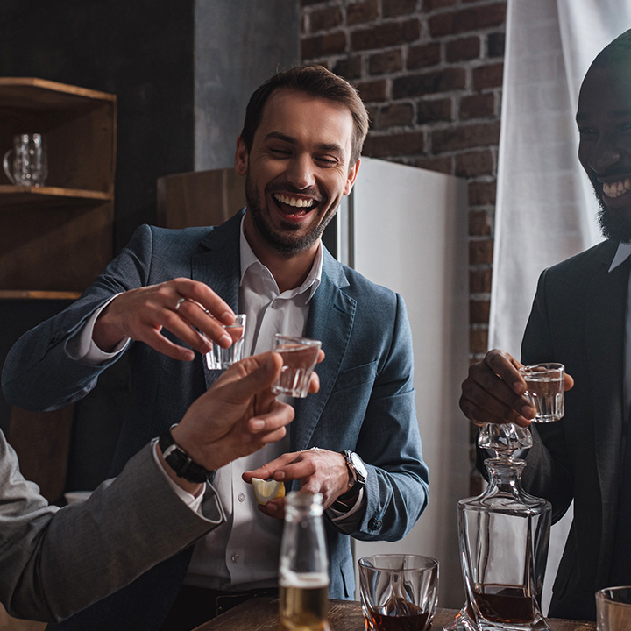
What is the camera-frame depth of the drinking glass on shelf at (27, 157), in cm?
322.5
